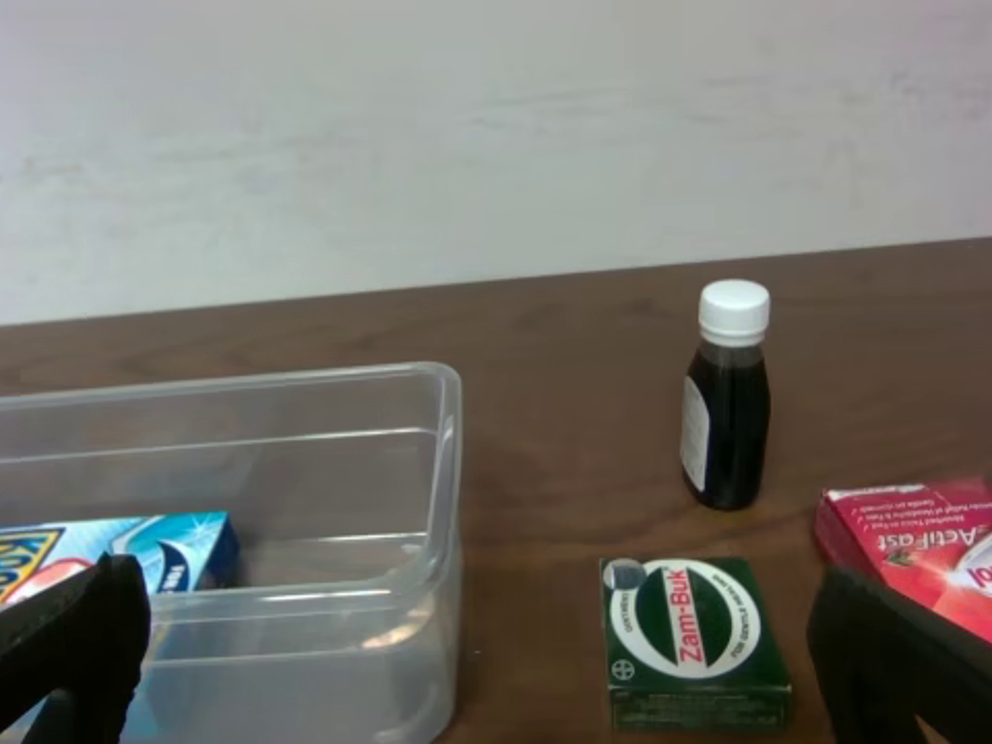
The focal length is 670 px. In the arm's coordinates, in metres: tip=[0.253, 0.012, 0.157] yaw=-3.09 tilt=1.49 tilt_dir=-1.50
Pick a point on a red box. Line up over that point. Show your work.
Red box: pixel (970, 569)
Where the gripper would land: below the picture
Error right in the picture ≈ 0.165 m
Error up in the picture ≈ 0.120 m
Picture right, in the arm's axes = (cos(yaw), sin(yaw)) = (cos(-3.09), sin(-3.09)) = (-0.999, -0.052)
Picture up, in the arm's axes = (-sin(yaw), cos(yaw)) = (0.052, -0.999)
Move = error right × picture right + error up × picture up = 0.165 × (-0.999, -0.052) + 0.120 × (0.052, -0.999) = (-0.159, -0.128) m
Target = tip + move = (0.253, 0.012) + (-0.159, -0.128) = (0.094, -0.116) m
Length of the move = √((-0.159)² + (-0.128)²) = 0.204 m
Already lined up (within 0.02 m)? 0.204 ≥ 0.02, so no
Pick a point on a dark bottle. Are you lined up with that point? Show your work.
Dark bottle: pixel (728, 404)
Where the gripper would land: below the picture
Error right in the picture ≈ 0.098 m
Error up in the picture ≈ 0.197 m
Picture right, in the arm's axes = (cos(yaw), sin(yaw)) = (cos(-3.09), sin(-3.09)) = (-0.999, -0.052)
Picture up, in the arm's axes = (-sin(yaw), cos(yaw)) = (0.052, -0.999)
Move = error right × picture right + error up × picture up = 0.098 × (-0.999, -0.052) + 0.197 × (0.052, -0.999) = (-0.088, -0.202) m
Target = tip + move = (0.253, 0.012) + (-0.088, -0.202) = (0.165, -0.190) m
Length of the move = √((-0.088)² + (-0.202)²) = 0.220 m
Lined up (within 0.02 m)? 0.220 ≥ 0.02, so no
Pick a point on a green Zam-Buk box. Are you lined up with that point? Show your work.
Green Zam-Buk box: pixel (695, 637)
Where the gripper would land: below the picture
Error right in the picture ≈ 0.058 m
Error up in the picture ≈ 0.105 m
Picture right, in the arm's axes = (cos(yaw), sin(yaw)) = (cos(-3.09), sin(-3.09)) = (-0.999, -0.052)
Picture up, in the arm's axes = (-sin(yaw), cos(yaw)) = (0.052, -0.999)
Move = error right × picture right + error up × picture up = 0.058 × (-0.999, -0.052) + 0.105 × (0.052, -0.999) = (-0.052, -0.108) m
Target = tip + move = (0.253, 0.012) + (-0.052, -0.108) = (0.201, -0.096) m
Length of the move = √((-0.052)² + (-0.108)²) = 0.120 m
Lined up (within 0.02 m)? 0.120 ≥ 0.02, so no
